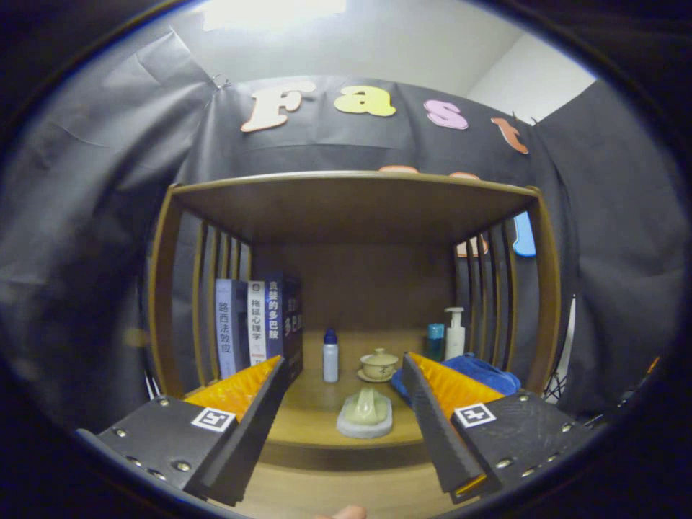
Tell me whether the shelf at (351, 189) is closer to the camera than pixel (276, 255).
yes
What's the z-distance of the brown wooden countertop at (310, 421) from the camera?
about 272mm
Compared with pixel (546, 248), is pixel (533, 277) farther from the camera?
yes
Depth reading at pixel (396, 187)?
about 291mm
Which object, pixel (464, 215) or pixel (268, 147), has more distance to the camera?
pixel (268, 147)
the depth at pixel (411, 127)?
about 721mm
